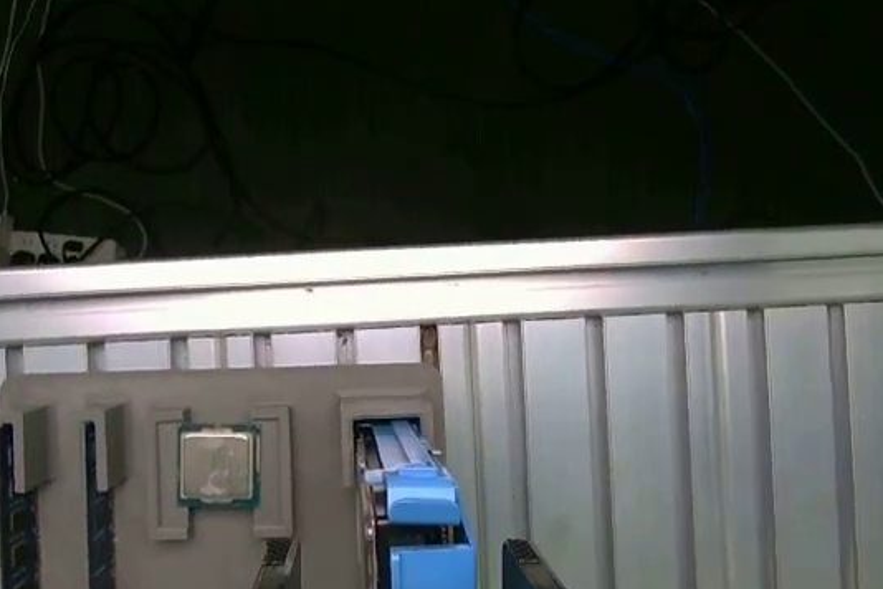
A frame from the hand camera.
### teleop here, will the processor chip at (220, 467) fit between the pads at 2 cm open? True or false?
false

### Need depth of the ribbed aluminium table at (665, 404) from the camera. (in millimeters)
approx. 315 mm

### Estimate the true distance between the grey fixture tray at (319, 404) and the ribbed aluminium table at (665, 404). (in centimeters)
approx. 16.7 cm

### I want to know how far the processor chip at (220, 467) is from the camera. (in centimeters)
approx. 29.2 cm

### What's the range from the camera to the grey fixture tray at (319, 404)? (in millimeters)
approx. 306 mm

